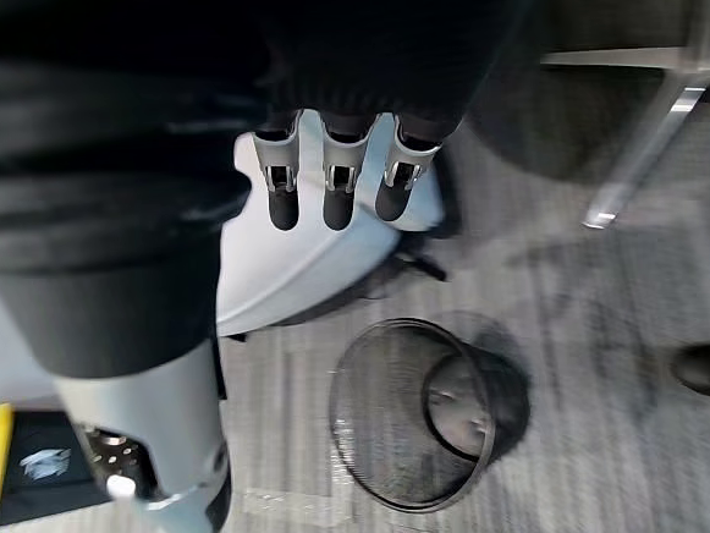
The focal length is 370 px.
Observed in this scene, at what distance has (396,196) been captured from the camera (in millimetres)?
163

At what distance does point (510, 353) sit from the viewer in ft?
1.973

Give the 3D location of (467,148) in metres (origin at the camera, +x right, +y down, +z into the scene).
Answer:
(0.212, -0.225, 0.723)

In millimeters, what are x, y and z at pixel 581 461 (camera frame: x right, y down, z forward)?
(307, 266, 517)

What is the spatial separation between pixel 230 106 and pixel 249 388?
1049mm

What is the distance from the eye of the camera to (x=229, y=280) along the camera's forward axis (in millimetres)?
501

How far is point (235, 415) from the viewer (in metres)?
1.015

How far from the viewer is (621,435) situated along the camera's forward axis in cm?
49.8

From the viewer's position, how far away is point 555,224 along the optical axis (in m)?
0.601

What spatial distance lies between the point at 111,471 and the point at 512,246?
652 mm

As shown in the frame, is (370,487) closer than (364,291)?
Yes

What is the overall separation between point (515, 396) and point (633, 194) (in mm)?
332

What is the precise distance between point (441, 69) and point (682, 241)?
59.6cm

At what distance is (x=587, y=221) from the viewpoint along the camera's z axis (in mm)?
574

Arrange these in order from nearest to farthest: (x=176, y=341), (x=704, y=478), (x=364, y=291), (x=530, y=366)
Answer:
(x=176, y=341) → (x=704, y=478) → (x=530, y=366) → (x=364, y=291)

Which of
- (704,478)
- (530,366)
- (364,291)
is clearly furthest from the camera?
(364,291)

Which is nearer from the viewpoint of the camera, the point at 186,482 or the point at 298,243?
the point at 186,482

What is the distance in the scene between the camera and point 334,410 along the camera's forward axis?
19.39 inches

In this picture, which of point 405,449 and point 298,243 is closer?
point 298,243

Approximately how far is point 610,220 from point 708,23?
24.4cm

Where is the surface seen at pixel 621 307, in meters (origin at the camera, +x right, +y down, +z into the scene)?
(0.365, 0.057, 0.530)

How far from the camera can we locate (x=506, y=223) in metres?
0.648

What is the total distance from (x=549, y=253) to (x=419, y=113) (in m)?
0.594
